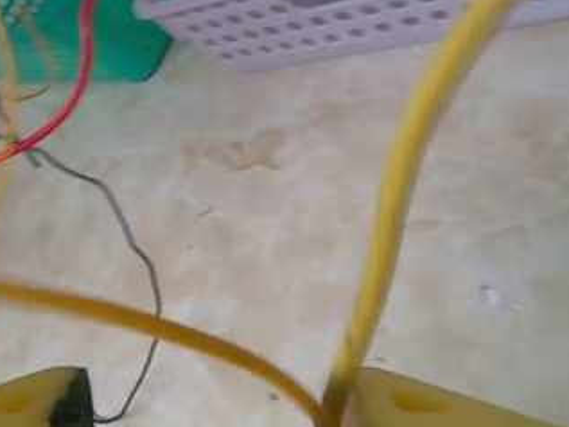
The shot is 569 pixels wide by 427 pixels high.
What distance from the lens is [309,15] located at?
0.347 meters

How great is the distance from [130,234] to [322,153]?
134mm

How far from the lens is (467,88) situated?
13.23 inches

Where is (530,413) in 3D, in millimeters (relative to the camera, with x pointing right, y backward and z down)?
(84, -263, 69)

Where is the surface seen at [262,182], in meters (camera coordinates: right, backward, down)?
(-0.012, -0.383, -0.017)

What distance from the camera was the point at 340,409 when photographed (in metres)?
0.093

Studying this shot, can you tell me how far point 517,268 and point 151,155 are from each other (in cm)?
24.5

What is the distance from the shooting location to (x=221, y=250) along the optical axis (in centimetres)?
37.8

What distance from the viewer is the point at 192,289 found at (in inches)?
14.85

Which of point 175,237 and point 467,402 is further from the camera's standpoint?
point 175,237

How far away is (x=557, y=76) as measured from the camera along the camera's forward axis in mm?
313

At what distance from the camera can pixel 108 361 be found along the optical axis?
0.388 meters

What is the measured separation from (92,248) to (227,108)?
12.2 centimetres

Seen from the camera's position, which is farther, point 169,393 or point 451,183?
point 169,393

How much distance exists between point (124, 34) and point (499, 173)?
259mm

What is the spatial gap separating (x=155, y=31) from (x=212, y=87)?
0.226ft

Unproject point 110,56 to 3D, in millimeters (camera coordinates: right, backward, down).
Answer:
(-115, -452, -104)

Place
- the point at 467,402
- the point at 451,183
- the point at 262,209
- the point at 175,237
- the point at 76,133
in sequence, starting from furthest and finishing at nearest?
the point at 76,133
the point at 175,237
the point at 262,209
the point at 451,183
the point at 467,402

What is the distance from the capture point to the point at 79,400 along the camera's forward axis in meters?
0.089

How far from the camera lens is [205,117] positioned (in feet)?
1.428

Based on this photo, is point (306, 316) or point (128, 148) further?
point (128, 148)

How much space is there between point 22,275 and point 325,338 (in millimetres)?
245

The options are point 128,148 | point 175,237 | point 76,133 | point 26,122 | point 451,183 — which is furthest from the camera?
point 26,122
